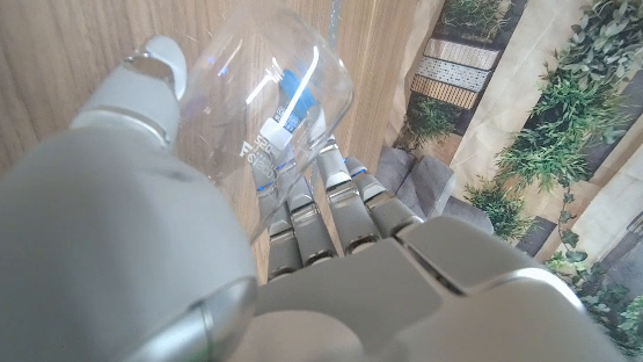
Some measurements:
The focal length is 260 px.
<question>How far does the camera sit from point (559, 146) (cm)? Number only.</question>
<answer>41.6</answer>
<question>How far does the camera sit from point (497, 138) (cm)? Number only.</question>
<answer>45.3</answer>
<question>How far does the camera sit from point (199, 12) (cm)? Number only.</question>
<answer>18.7</answer>
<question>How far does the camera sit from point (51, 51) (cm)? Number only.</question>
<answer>13.3</answer>
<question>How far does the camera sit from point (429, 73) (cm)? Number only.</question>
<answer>50.1</answer>
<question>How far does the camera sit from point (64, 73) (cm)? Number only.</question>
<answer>13.9</answer>
